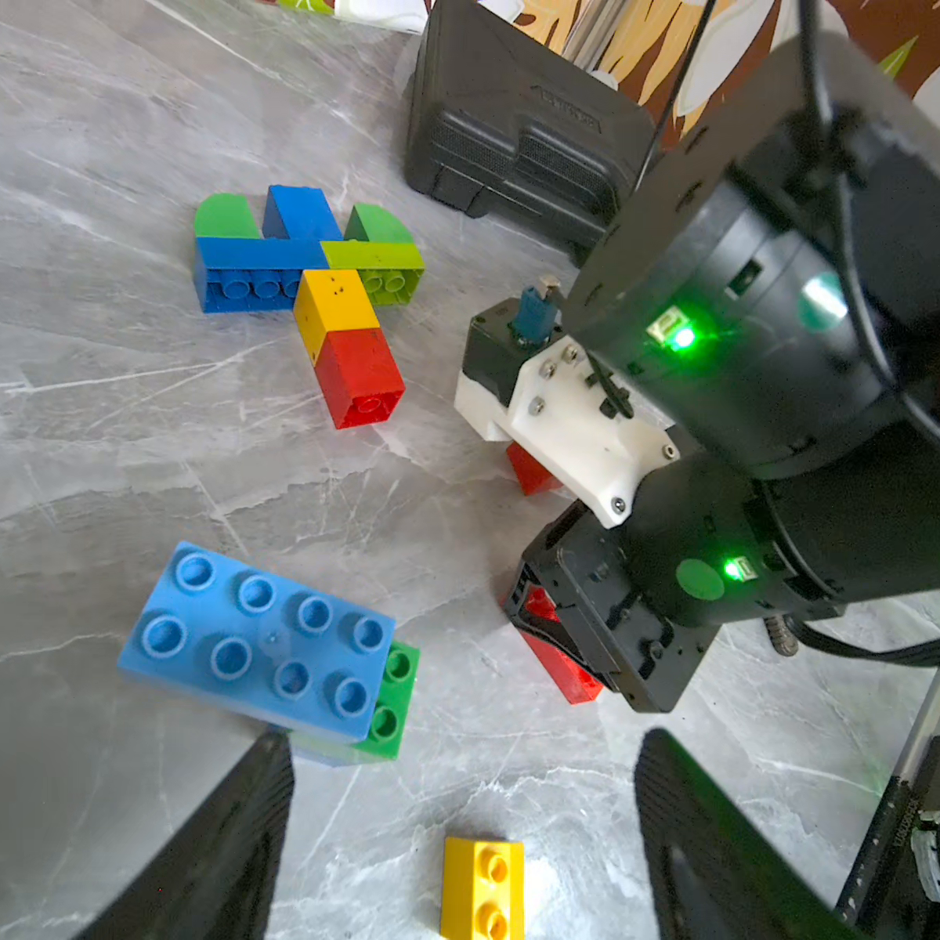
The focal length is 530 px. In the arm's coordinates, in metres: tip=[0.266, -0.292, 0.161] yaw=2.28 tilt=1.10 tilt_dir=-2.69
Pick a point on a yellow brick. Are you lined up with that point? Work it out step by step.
Yellow brick: pixel (482, 887)
Going straight down, the gripper lands at: (298, 797)
Error right in the image ≈ 0.067 m
Error up in the image ≈ -0.027 m
Image right, in the arm's axes = (cos(yaw), sin(yaw)) = (cos(2.28), sin(2.28)) = (-0.651, 0.759)
Image up, in the arm's axes = (-sin(yaw), cos(yaw)) = (-0.759, -0.651)
Move = error right × image right + error up × image up = 0.067 × (-0.651, 0.759) + (-0.027) × (-0.759, -0.651) = (-0.023, 0.068) m
Goal = tip + move = (0.266, -0.292) + (-0.023, 0.068) = (0.243, -0.224) m
Distance to move = √((-0.023)² + 0.068²) = 0.072 m
Lined up (within 0.02 m)? 0.072 ≥ 0.02, so no
